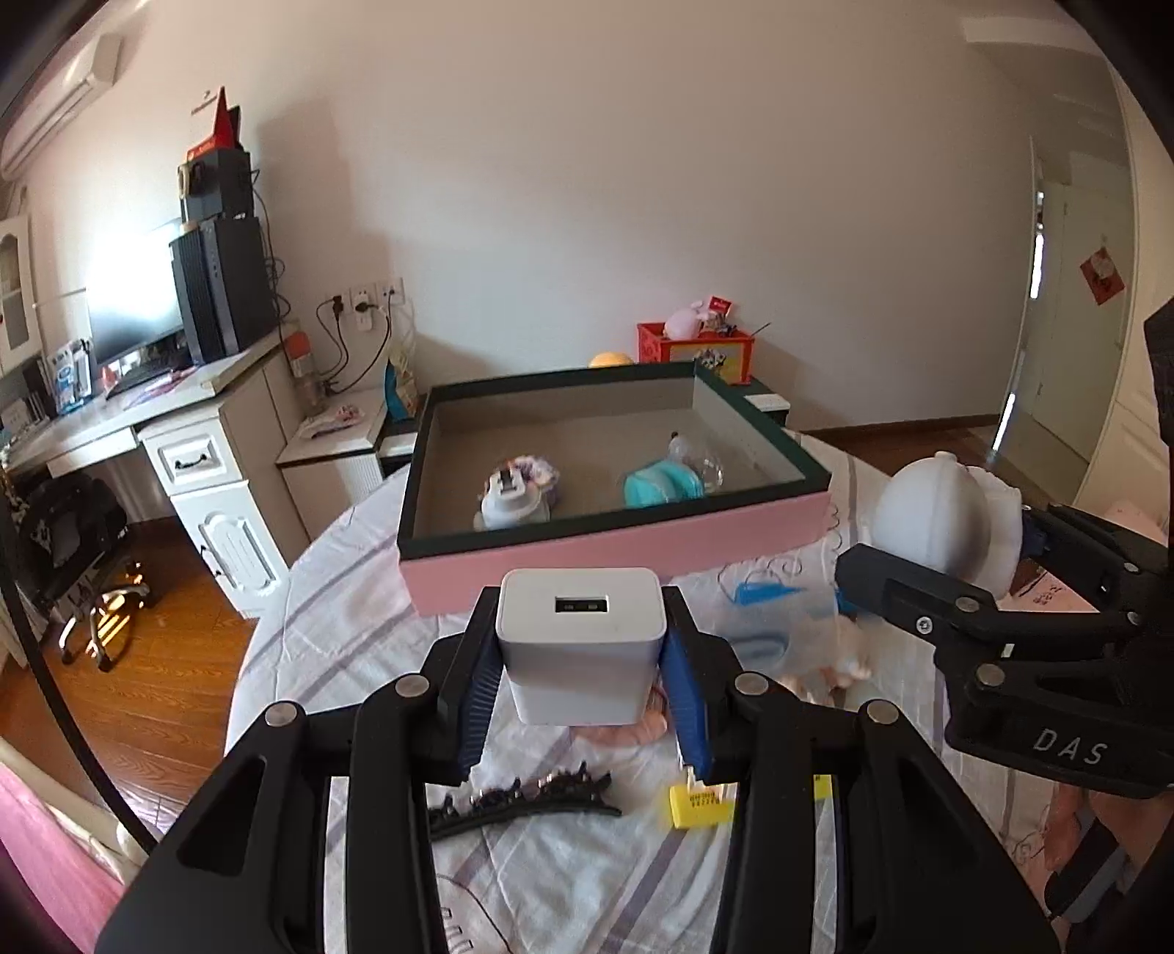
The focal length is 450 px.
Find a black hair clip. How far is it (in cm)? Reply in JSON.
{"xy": [525, 800], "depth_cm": 15.9}
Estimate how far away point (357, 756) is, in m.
0.06
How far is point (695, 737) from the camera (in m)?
0.07
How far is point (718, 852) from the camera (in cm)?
13.7
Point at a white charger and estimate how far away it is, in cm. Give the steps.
Pixel: (580, 643)
Edge pixels: (501, 648), (660, 647)
Apparent span = sqrt((660 - 501)^2 + (648 - 647)^2) = 159 px
Actual span: about 3.5 cm
Depth = focal length * actual span / apparent span = 450 * 3.5 / 159 = 9.9 cm
